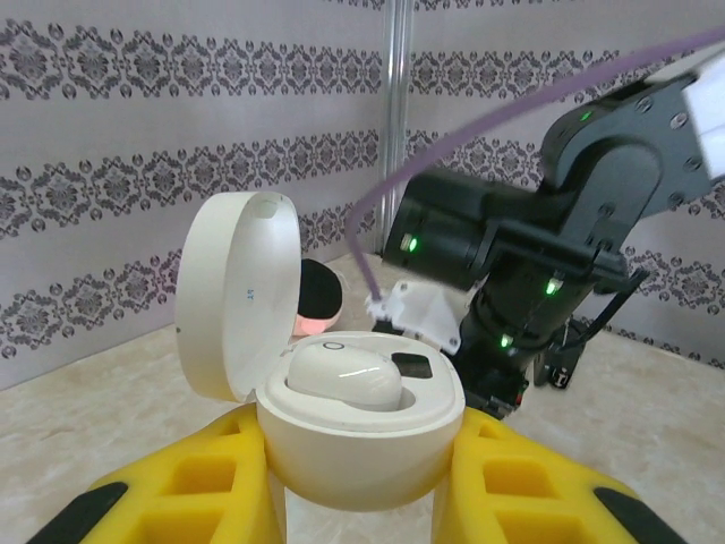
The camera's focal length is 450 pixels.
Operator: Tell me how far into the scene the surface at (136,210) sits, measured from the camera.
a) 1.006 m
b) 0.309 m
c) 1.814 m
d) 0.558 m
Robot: d) 0.558 m
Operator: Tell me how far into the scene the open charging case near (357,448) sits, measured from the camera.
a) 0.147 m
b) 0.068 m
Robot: b) 0.068 m
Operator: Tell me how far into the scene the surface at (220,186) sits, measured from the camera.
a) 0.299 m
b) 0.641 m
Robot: b) 0.641 m
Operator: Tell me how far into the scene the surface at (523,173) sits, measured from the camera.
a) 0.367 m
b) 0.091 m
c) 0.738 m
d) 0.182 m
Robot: c) 0.738 m
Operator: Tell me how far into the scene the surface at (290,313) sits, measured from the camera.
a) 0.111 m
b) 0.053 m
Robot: a) 0.111 m
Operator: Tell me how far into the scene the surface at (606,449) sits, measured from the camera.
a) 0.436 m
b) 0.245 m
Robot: a) 0.436 m
